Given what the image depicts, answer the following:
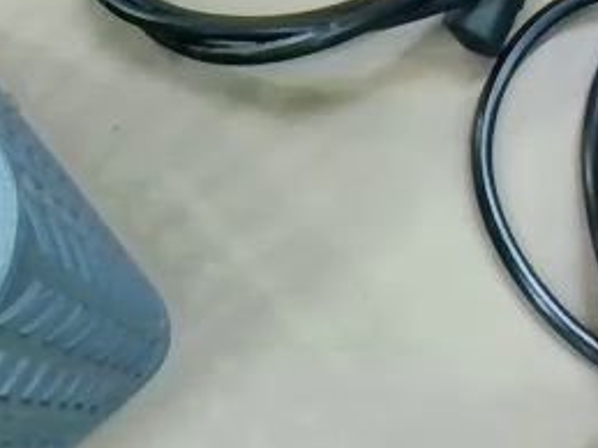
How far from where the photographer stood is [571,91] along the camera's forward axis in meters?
0.256

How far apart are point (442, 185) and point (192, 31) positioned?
0.292ft

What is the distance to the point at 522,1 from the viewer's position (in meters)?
0.255

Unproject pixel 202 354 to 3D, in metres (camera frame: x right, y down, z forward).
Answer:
(-0.029, 0.039, 0.249)

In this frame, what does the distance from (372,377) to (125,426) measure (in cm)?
7.7

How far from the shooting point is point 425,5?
244mm

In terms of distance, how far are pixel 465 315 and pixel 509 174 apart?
0.148ft

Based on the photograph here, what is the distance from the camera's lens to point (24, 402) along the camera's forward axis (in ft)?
0.565

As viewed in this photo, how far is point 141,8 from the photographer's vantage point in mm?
262

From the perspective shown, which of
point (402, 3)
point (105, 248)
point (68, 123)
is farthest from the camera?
point (68, 123)

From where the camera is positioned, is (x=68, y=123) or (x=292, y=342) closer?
(x=292, y=342)

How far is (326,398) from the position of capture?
24.1cm

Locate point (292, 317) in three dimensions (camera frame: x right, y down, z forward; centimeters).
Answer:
(-0.2, 2.8, 24.8)

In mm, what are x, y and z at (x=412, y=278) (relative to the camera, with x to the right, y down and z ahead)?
(34, 15, 247)

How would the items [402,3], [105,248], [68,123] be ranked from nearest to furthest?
[105,248] → [402,3] → [68,123]

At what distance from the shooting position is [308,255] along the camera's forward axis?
0.253 metres

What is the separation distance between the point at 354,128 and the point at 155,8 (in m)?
0.074

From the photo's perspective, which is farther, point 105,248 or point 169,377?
point 169,377

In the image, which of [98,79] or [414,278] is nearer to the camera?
[414,278]

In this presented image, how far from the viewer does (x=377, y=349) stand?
243mm

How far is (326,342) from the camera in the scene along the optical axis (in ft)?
0.805

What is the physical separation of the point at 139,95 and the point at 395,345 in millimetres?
116

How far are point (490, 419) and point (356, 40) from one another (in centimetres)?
12.5
